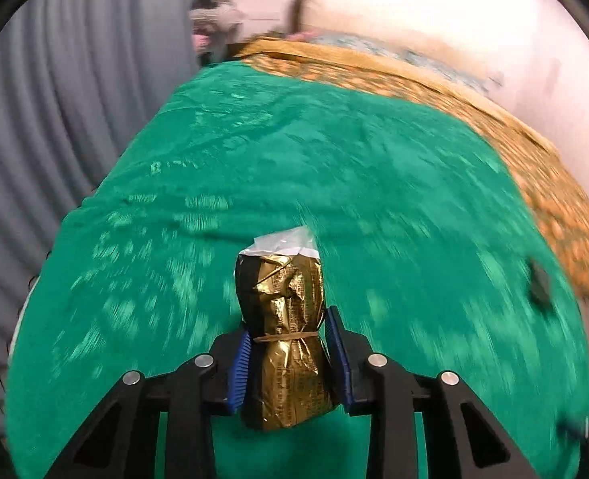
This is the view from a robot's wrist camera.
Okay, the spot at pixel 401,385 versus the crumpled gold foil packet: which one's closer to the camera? the spot at pixel 401,385
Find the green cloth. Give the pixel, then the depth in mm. 332,156, 277 mm
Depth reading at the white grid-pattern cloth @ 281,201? not visible
